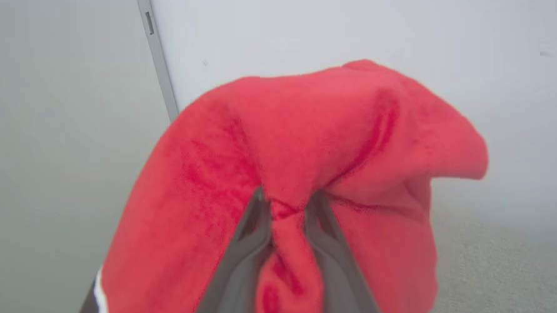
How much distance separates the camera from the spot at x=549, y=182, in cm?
roughly 41.6cm
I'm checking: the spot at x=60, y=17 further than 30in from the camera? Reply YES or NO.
NO
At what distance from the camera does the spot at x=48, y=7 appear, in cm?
roughly 42.1cm
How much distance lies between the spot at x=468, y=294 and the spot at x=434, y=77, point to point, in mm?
roughly 297mm
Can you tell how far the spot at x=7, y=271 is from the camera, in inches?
roughly 17.2in
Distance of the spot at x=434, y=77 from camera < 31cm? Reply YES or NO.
NO
